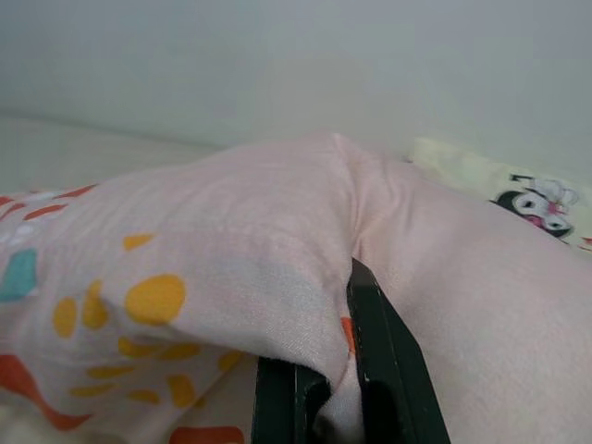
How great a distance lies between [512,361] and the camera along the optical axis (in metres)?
0.081

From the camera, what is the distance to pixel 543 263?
4.00 inches

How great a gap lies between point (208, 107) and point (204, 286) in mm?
869

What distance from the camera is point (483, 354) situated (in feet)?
0.275

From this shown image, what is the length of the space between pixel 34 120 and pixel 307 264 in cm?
118.1

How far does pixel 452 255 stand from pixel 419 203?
0.030 meters

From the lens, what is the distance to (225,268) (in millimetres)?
72

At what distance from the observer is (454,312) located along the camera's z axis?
92 mm

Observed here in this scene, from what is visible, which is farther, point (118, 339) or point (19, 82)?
point (19, 82)

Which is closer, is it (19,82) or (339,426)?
(339,426)

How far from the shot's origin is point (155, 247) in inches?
3.35

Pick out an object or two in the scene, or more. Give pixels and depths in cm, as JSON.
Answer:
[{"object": "pink fabric", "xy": [305, 305], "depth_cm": 6.8}]

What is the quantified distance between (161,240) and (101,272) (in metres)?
0.018

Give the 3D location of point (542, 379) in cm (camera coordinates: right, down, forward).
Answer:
(5.1, 3.4, 7.8)

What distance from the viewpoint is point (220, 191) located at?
0.098 meters

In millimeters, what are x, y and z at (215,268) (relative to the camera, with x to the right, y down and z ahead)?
(-16, 10, 73)

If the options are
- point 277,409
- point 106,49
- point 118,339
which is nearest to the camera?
point 277,409

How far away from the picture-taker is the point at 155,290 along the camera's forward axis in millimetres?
73
